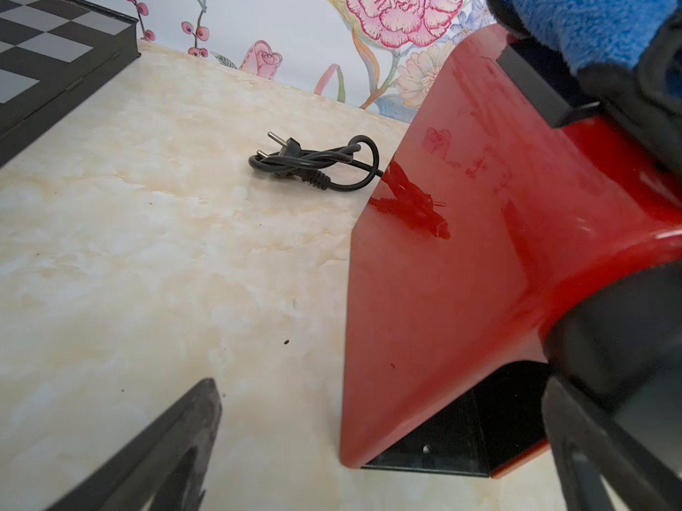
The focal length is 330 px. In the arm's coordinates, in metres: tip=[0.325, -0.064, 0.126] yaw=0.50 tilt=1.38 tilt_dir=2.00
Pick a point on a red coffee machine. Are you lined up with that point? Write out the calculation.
Red coffee machine: at (453, 255)
Where the gripper would land if lowered vertically: (298, 503)
Error right in the image ≈ 0.029 m
Error up in the image ≈ 0.057 m
Image right, in the arm's axes = (cos(yaw), sin(yaw)) = (cos(0.50), sin(0.50)) = (0.878, 0.479)
Image up, in the arm's axes = (-sin(yaw), cos(yaw)) = (-0.479, 0.878)
Move = error right · image right + error up · image up = 0.029 · (0.878, 0.479) + 0.057 · (-0.479, 0.878) = (-0.002, 0.064) m
Goal = tip + move = (0.325, -0.064) + (-0.002, 0.064) = (0.323, 0.000) m
Distance to move = √((-0.002)² + 0.064²) = 0.064 m
Lined up (within 0.02 m)? 0.064 ≥ 0.02, so no
